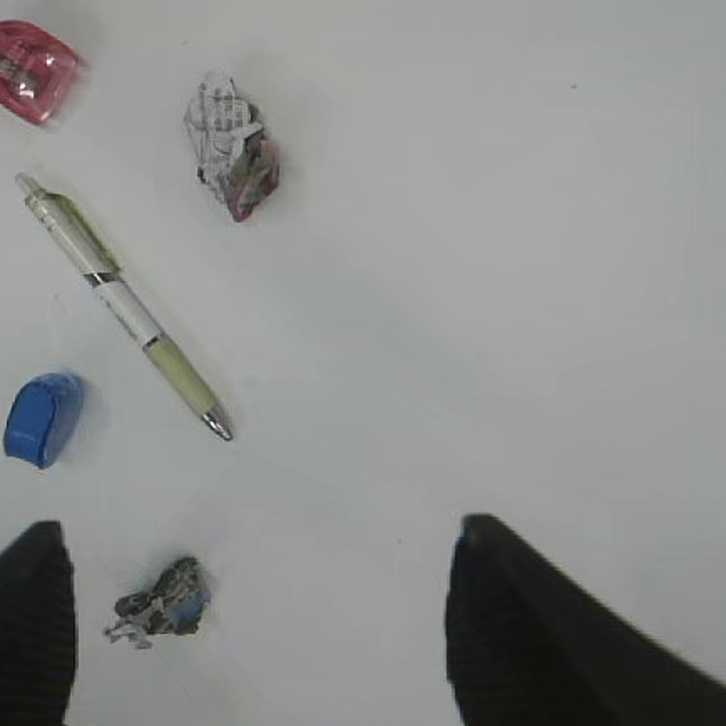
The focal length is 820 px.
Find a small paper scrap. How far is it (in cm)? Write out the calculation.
Position in the image: (164, 604)
Edge pixels: (144, 587), (179, 636)
Size in pixels = √((179 − 144)² + (636 − 587)²) = 60 px
Real size ≈ 2.6 cm
Distance from the camera = focal length × real size ÷ size in pixels = 820 × 2.6 ÷ 60 = 35.5 cm
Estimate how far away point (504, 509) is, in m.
0.352
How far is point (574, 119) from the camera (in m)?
0.346
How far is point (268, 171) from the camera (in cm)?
33.4
